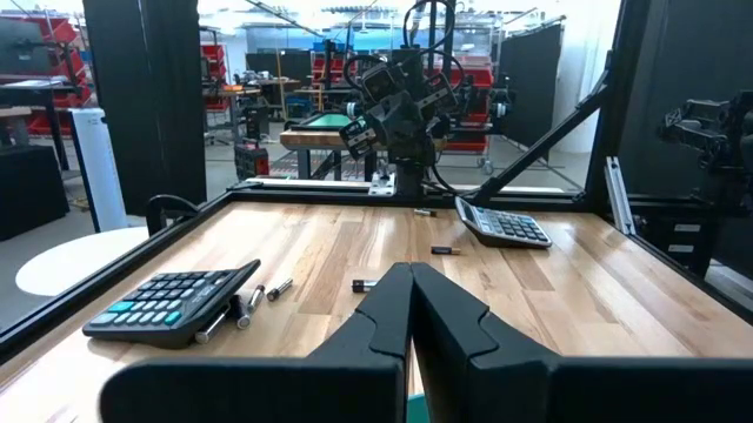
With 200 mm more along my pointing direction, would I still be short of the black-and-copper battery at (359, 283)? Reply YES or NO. YES
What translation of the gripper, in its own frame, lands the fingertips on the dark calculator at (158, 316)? 224 mm to the left, 161 mm down and 212 mm forward
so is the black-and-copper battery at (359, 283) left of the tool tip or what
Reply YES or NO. YES
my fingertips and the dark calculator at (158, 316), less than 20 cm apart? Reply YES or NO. NO
